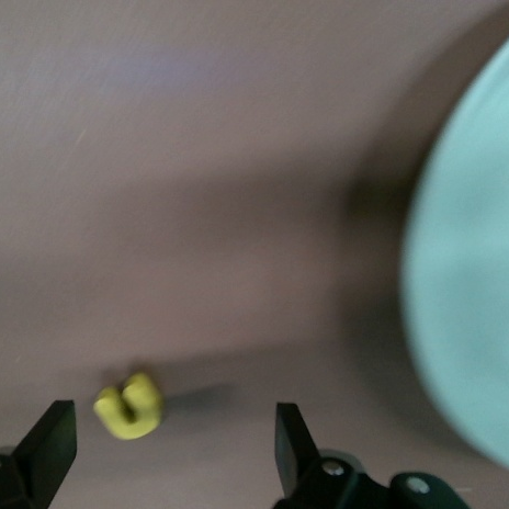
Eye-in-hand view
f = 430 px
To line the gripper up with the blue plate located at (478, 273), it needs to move 112 mm to the right.
